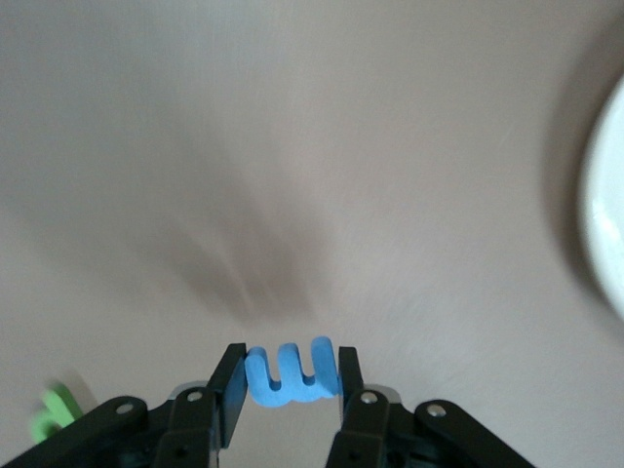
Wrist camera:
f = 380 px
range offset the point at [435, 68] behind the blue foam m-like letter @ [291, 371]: 0.037 m
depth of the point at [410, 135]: 0.192 m
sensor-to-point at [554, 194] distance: 0.202 m
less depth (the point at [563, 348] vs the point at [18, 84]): The point at [18, 84]
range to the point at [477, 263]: 0.206 m
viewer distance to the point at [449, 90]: 0.190 m
